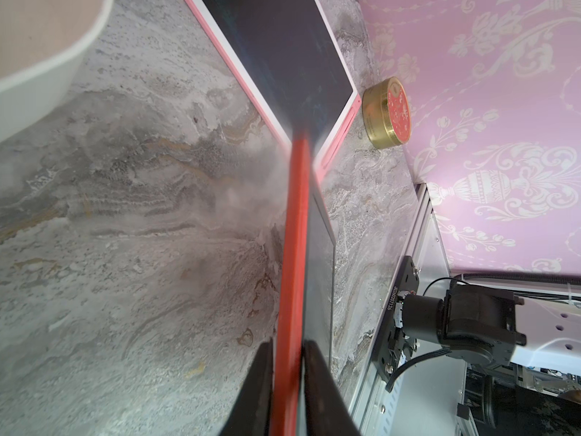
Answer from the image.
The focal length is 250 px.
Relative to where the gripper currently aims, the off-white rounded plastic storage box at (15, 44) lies 133 mm to the left and 103 mm up.
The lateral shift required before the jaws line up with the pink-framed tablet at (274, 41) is 15 mm to the left.
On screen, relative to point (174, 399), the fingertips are higher.
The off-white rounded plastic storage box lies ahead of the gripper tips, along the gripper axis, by 78 mm.
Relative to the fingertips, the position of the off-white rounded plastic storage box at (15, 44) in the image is higher.
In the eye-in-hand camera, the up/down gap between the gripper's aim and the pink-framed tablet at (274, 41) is 122 mm up.
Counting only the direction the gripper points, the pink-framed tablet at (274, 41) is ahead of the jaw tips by 232 mm.
